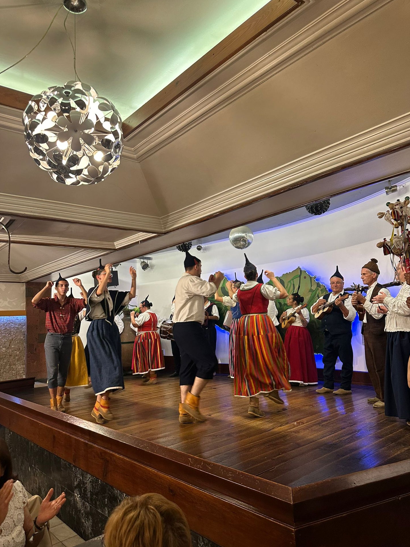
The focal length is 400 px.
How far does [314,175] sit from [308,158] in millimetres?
130

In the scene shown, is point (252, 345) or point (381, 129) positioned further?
point (252, 345)

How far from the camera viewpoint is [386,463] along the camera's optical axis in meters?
2.52

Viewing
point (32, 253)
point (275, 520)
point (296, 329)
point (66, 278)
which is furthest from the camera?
point (66, 278)

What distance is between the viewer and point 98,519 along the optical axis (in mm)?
3022

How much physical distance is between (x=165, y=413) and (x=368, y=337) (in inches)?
91.8

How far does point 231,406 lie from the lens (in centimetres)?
453

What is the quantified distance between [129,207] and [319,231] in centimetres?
360

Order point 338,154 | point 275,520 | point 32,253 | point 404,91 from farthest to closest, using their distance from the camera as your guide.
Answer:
point 32,253, point 338,154, point 404,91, point 275,520

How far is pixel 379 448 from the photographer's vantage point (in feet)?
9.30

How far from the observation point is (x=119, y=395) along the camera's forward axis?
584 centimetres

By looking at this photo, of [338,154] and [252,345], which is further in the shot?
[252,345]

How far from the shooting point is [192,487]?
6.93 feet

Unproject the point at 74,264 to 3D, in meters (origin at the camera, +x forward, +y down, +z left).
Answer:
(6.99, -0.15, 2.27)

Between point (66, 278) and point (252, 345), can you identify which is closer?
point (252, 345)

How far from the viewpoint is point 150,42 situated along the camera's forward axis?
267 cm

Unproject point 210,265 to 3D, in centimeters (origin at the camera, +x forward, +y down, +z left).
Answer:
(848, -17, -12)

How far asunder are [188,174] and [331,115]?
1450 millimetres

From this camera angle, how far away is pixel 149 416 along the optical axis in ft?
14.0

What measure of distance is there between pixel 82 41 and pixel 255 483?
279 cm

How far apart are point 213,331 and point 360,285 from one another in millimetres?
3180

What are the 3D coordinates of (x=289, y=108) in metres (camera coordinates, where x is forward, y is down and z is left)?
(2.74, -1.12, -0.57)

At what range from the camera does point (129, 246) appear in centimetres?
536
